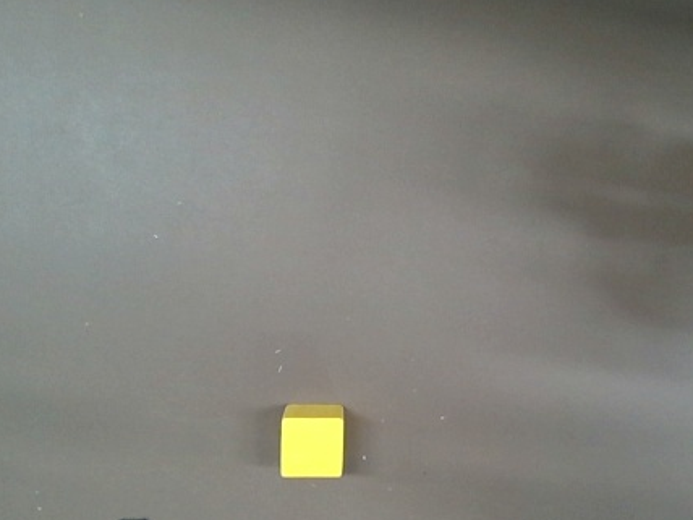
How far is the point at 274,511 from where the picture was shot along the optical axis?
1.784 feet

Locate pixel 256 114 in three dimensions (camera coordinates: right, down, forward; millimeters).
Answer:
(-74, -121, 542)

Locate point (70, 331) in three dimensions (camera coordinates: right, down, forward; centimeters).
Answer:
(-23.6, 6.2, 54.6)

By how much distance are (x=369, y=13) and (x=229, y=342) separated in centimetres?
30.2

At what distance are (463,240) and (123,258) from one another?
0.290 metres

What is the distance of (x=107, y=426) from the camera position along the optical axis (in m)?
0.546

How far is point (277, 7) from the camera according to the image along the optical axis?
0.541 m

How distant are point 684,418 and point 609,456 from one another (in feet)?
0.248

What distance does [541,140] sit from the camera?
1.762 ft

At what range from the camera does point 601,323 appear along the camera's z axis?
53.7 centimetres

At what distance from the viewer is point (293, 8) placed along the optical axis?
21.29 inches

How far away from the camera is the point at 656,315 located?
53.6 centimetres

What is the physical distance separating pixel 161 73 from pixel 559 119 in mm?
337

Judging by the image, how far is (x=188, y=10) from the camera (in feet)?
1.779

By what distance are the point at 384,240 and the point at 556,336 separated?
17.3 cm

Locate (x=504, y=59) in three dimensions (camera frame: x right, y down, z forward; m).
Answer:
(0.134, -0.169, 0.537)

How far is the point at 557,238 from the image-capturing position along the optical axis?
0.537 m

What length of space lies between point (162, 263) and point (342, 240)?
0.154 meters
